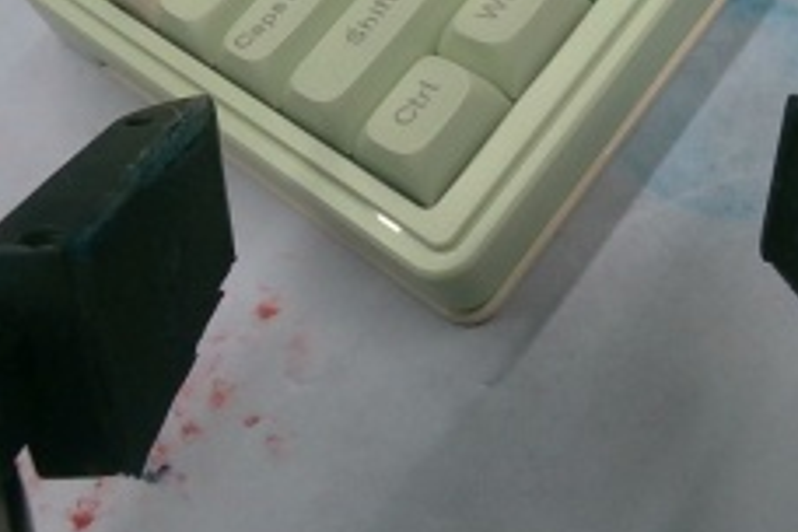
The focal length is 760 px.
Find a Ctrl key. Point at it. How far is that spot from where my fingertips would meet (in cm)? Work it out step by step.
Where the fingertips would meet: pixel (492, 160), depth ≈ 10.8 cm
Ctrl key: pixel (439, 113), depth ≈ 12.2 cm
Ahead = object depth - fingertip depth = 12.2 - 10.8 = 1.4 cm
Right of the fingertips ≈ -0.8 cm
Down from the fingertips ≈ -0.8 cm
Distance = sqrt(ahead^2 + right^2 + down^2) = sqrt(1.4^2 + (-0.8)^2 + (-0.8)^2) = 1.8 cm
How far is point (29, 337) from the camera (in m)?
0.072
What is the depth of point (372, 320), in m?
0.141
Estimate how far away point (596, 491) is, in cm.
11.7
